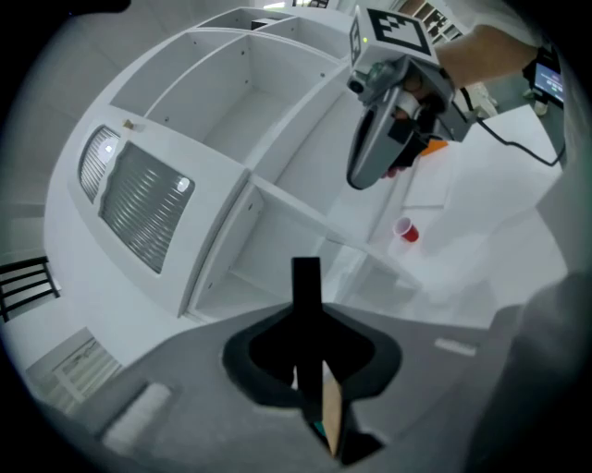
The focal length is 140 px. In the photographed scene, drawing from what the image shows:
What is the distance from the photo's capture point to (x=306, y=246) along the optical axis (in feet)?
1.613

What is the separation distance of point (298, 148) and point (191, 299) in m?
0.573

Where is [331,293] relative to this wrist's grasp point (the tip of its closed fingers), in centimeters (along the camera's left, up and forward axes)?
(-6.3, -7.5, 18.1)

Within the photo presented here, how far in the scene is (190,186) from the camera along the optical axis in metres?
0.204

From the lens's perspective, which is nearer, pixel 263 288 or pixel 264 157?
pixel 264 157

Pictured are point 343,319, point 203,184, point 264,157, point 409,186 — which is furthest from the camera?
point 409,186

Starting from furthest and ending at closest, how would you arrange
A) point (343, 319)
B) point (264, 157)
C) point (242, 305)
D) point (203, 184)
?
1. point (242, 305)
2. point (264, 157)
3. point (203, 184)
4. point (343, 319)

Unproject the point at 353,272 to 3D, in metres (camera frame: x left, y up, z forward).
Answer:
(-0.112, -0.076, 0.273)

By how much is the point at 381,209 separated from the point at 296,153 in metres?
0.426

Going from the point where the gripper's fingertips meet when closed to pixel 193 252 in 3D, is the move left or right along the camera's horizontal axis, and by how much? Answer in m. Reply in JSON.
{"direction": "left", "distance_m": 0.194}

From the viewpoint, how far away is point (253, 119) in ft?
1.437

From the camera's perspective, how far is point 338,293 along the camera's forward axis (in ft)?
0.889

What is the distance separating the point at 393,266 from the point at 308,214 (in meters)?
0.240

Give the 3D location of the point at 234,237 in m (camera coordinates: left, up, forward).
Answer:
(0.143, -0.006, 0.291)

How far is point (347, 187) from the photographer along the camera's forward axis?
52.6cm

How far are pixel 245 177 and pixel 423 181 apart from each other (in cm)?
72.3

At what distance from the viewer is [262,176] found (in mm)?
297

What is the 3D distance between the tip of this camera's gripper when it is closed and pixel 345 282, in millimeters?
189

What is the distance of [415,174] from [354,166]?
0.710 meters

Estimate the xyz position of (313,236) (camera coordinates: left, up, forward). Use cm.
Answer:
(-4.8, -0.6, 49.3)

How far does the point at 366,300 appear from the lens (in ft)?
1.579

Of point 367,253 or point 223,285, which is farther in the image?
point 223,285

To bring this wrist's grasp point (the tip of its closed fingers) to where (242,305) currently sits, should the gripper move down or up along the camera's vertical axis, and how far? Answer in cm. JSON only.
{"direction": "down", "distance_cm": 13.2}

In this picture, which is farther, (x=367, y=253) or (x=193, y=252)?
(x=367, y=253)

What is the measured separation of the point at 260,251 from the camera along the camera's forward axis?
0.464 m

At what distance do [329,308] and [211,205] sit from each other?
23.1 centimetres

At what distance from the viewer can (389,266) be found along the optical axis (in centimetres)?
28.9
